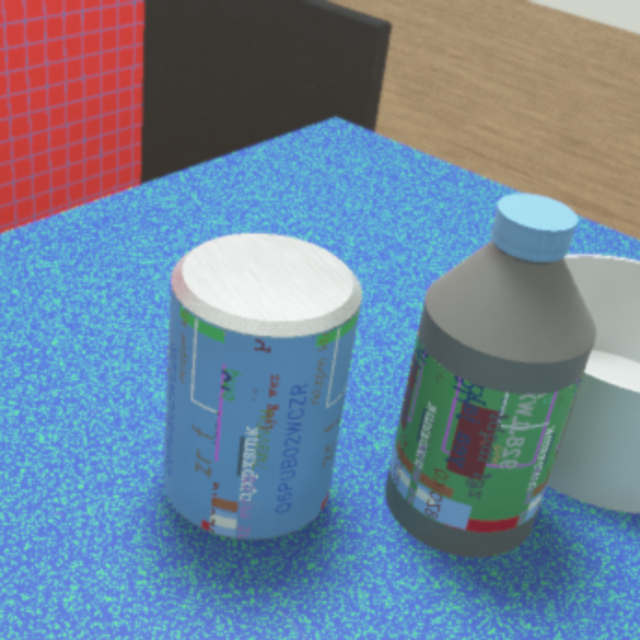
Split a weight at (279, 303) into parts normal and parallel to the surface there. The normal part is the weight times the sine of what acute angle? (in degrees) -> roughly 90°
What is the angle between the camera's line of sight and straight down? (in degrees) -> roughly 58°
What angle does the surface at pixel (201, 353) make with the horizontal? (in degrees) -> roughly 90°
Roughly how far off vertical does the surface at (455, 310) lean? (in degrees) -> roughly 36°
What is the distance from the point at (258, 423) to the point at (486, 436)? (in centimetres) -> roughly 9 cm
